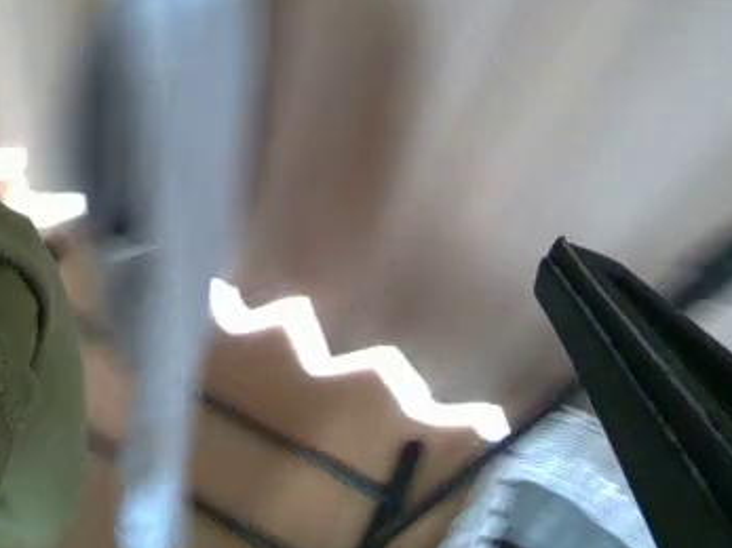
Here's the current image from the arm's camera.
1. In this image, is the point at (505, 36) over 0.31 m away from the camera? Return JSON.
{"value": true}
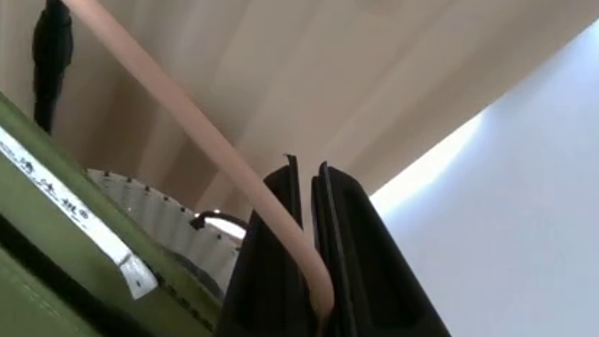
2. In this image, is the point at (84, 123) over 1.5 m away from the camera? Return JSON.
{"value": false}
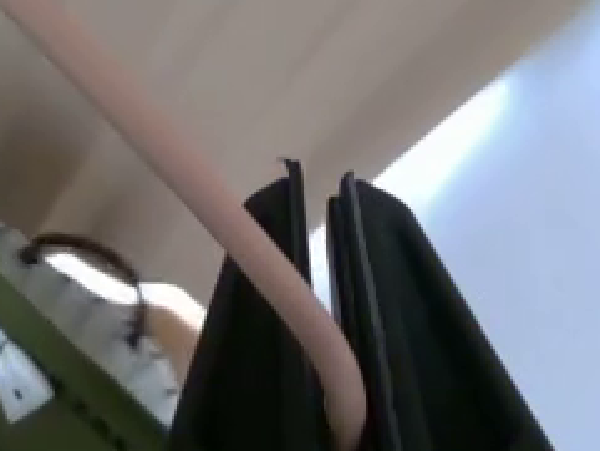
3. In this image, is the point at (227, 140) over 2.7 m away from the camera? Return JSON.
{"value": false}
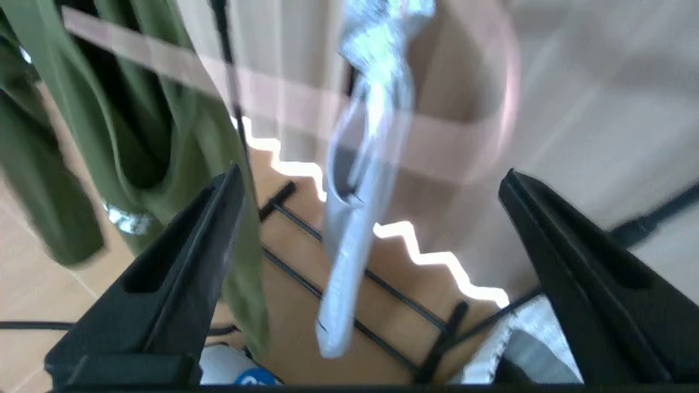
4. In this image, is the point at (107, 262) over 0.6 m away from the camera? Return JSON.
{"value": true}
